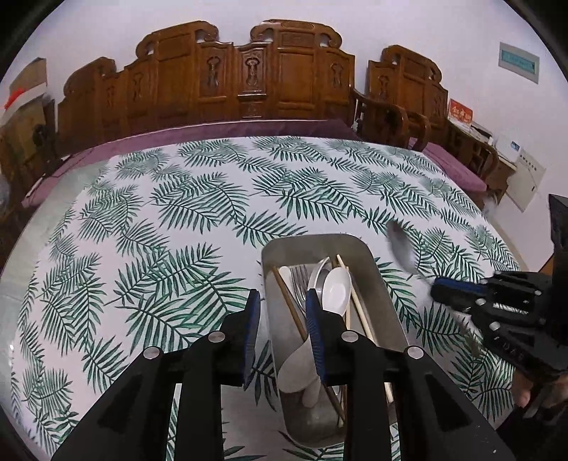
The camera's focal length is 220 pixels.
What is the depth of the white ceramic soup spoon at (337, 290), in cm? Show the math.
True size ≈ 3.2 cm
Endpoints: (322, 289), (350, 292)
Size in the image = √((350 − 322)² + (292 − 289)²) = 28 px
Distance from the camera = focal length × true size / size in the image = 220 × 3.2 / 28 = 25.1 cm
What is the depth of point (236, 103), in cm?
102.0
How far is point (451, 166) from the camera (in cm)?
86.6
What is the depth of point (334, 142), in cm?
60.1
